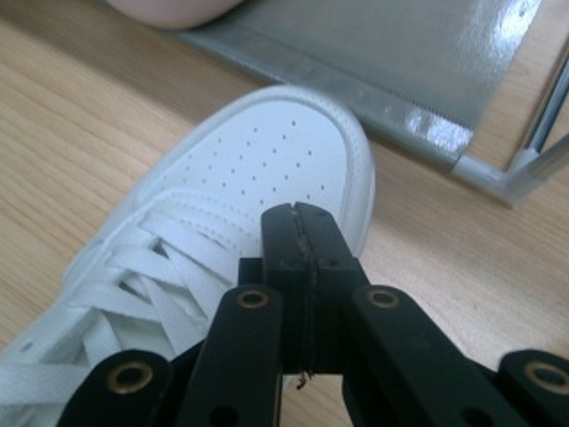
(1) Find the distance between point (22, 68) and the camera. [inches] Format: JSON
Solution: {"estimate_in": 9.2}
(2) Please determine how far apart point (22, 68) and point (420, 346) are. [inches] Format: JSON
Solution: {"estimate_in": 11.0}
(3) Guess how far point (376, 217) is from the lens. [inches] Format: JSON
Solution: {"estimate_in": 7.8}
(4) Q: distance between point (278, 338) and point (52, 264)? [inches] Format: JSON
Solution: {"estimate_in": 6.9}
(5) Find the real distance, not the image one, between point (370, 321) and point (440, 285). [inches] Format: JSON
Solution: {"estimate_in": 5.3}
